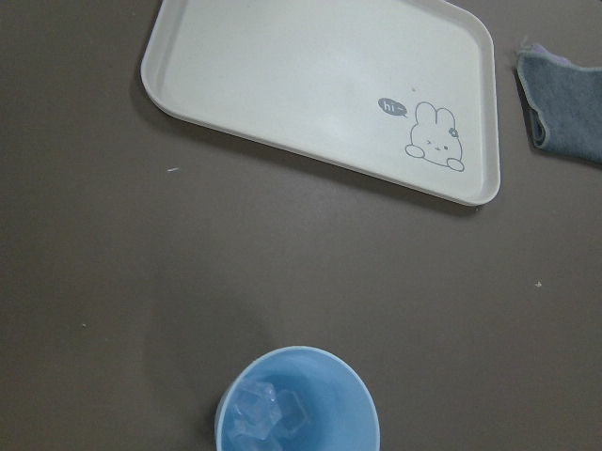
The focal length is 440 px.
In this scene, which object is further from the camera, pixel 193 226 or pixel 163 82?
pixel 163 82

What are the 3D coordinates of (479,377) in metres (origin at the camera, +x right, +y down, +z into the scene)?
(0.134, 0.113, 0.329)

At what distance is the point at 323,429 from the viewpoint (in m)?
0.247

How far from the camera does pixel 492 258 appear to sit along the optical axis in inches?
14.55

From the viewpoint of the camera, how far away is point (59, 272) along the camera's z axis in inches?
10.27

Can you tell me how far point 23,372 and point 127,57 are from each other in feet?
0.729

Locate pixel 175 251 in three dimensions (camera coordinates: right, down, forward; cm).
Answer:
(-8.3, 1.5, 28.7)

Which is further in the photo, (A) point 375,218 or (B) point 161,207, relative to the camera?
(A) point 375,218

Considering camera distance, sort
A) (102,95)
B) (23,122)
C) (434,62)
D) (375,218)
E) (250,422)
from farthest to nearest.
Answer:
(434,62) > (375,218) > (102,95) > (23,122) > (250,422)

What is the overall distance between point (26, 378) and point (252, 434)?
5.09 inches

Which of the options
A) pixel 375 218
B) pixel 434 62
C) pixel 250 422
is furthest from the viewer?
pixel 434 62

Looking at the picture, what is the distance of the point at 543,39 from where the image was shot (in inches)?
19.60

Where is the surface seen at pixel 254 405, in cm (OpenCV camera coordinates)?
(-2.8, 10.6, 26.1)

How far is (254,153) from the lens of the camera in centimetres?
33.0

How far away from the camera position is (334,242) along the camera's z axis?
12.86 inches

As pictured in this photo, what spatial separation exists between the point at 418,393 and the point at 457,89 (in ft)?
0.931

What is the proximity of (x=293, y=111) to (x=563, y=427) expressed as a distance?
327 mm

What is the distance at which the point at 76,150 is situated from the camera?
0.287m

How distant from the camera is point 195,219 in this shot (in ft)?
0.979

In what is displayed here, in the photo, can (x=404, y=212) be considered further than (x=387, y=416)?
Yes

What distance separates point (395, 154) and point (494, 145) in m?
0.107

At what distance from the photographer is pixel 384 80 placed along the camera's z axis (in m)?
0.395

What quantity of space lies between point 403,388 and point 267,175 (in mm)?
182
